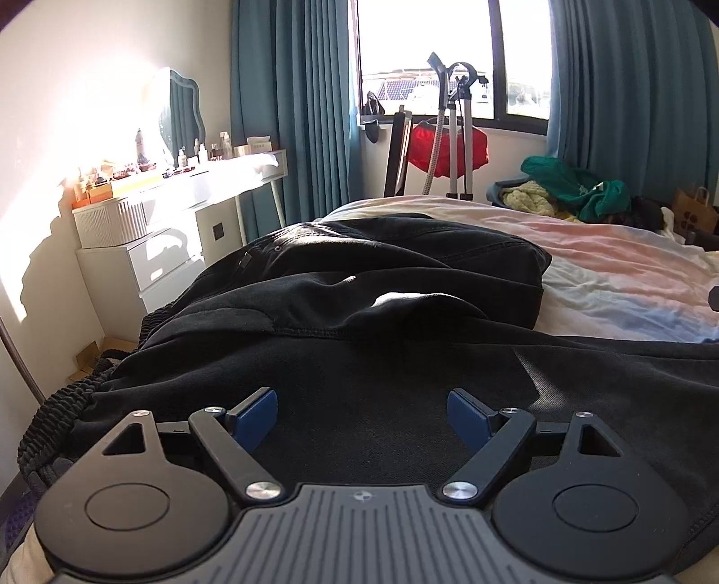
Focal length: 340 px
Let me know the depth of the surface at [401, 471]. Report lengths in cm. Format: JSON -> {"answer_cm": 19.7}
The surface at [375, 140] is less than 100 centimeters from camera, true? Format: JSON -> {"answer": false}
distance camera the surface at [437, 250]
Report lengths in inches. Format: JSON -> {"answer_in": 16.8}
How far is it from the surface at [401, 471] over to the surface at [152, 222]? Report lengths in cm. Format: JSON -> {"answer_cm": 115.2}
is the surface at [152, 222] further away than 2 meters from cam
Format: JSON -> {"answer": false}
